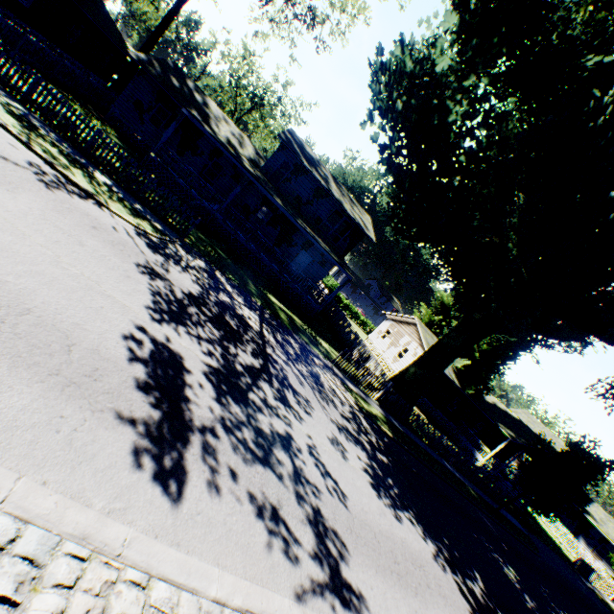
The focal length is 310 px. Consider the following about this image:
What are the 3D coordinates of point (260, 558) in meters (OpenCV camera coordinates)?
(-0.72, 3.91, 4.77)

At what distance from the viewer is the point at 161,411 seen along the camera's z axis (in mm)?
5508

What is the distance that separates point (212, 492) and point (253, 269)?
17.8 m

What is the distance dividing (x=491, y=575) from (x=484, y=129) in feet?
56.2

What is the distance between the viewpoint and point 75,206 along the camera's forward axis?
8.90 meters

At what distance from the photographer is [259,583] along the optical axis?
14.6ft

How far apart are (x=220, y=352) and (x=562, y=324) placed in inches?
944

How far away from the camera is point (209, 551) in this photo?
426cm

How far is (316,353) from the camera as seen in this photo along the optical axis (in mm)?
16922

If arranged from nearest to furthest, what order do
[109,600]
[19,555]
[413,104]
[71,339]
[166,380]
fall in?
[19,555] < [109,600] < [71,339] < [166,380] < [413,104]

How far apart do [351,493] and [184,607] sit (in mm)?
5716

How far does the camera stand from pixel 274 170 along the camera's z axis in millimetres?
24594

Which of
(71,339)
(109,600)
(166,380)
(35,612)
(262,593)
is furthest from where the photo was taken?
(166,380)

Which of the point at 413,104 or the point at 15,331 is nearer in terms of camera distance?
the point at 15,331

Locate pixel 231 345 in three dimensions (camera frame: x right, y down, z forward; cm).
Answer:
(-238, 123, 969)

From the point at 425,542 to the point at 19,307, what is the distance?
1195 centimetres

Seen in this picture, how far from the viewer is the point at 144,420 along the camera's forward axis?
5.07 metres

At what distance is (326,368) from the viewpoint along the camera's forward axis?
52.4 feet

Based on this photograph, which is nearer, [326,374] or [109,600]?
[109,600]

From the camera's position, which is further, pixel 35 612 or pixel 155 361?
pixel 155 361

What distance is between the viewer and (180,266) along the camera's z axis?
454 inches

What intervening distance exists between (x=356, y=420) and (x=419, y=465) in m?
5.32

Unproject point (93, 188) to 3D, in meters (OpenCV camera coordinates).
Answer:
(-7.40, -4.11, 10.64)
